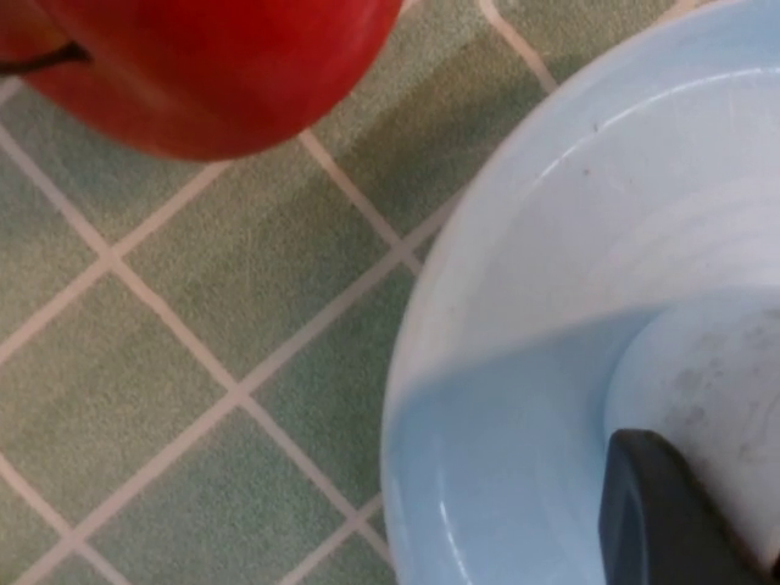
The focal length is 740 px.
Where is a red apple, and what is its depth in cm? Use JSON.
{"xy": [195, 68], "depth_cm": 10.7}
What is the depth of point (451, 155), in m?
0.163
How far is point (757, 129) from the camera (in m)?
0.162
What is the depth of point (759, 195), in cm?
16.4
